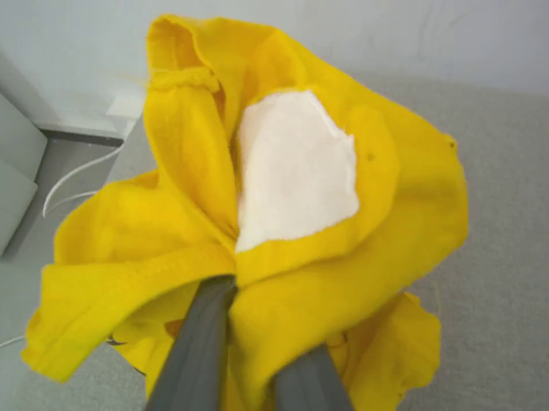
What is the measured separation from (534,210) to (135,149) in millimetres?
333

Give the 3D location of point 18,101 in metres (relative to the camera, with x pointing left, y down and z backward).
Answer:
(0.687, -0.281, -0.706)

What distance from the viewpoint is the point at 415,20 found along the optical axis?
366 mm

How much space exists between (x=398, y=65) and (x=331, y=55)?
0.323 ft

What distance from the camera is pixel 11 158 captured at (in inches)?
24.52

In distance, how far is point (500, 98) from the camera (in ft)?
0.918

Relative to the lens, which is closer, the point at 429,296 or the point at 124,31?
the point at 429,296

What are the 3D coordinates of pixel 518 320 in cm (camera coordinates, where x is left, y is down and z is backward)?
(-14.9, 7.1, -16.9)

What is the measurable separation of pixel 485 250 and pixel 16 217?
2.907 feet

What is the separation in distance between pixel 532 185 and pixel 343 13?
1.011ft

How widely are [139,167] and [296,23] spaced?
31.1 centimetres

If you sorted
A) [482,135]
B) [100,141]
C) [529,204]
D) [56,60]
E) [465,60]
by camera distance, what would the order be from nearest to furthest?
[529,204]
[482,135]
[465,60]
[56,60]
[100,141]

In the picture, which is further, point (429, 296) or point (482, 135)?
point (482, 135)

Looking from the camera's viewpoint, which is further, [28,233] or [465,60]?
[28,233]

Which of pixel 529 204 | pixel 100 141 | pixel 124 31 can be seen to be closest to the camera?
pixel 529 204

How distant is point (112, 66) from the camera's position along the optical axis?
1.786 feet

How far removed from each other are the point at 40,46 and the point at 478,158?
76.0 cm

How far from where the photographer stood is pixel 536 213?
0.205 meters

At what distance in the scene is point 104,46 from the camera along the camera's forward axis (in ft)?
1.662

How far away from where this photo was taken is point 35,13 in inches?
18.55

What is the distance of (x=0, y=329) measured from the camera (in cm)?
52.8

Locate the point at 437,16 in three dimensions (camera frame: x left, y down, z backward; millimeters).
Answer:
(-202, -236, -357)

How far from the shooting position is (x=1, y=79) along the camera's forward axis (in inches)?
25.40
